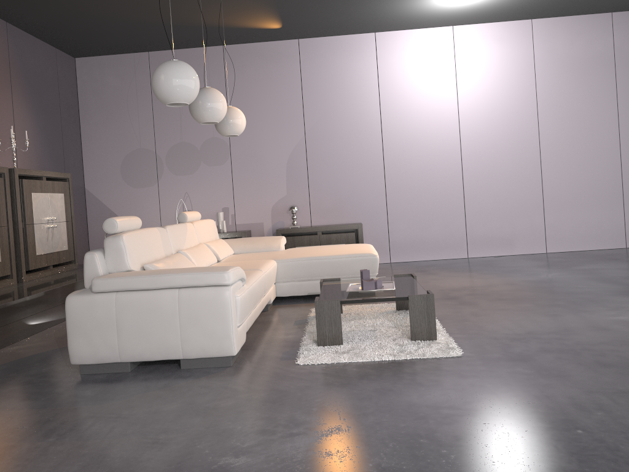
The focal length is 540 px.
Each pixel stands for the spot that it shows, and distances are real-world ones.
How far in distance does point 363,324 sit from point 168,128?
4595 millimetres

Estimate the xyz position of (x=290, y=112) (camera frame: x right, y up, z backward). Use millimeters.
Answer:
(-310, 1262, -7133)

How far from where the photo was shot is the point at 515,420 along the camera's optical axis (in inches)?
80.0

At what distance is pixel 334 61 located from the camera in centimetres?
709

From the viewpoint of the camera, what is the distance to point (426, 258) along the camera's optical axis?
7.07 m

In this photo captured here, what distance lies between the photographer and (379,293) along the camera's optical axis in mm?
3377

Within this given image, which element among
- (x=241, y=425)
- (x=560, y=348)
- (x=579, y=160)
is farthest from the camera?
(x=579, y=160)

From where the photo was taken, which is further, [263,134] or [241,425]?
[263,134]

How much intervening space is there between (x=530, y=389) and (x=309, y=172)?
5.06 m

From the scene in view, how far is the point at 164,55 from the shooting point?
7202mm

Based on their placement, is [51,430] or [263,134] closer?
[51,430]

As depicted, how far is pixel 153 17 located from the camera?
19.6ft

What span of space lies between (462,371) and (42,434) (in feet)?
6.15

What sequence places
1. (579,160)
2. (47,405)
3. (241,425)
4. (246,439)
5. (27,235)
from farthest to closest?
(579,160) > (27,235) > (47,405) > (241,425) > (246,439)

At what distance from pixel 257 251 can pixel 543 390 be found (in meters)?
3.44

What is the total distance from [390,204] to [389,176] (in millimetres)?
369

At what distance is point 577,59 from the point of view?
694cm

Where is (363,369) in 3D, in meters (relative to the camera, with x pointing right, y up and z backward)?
(0.25, -0.81, -2.77)

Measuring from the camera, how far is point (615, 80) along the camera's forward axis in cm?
692

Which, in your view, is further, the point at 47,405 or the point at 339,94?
the point at 339,94

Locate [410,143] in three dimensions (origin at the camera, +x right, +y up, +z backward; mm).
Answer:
(1247, 851, -7059)

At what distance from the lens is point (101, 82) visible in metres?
7.25

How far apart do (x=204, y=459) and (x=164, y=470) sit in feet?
0.45
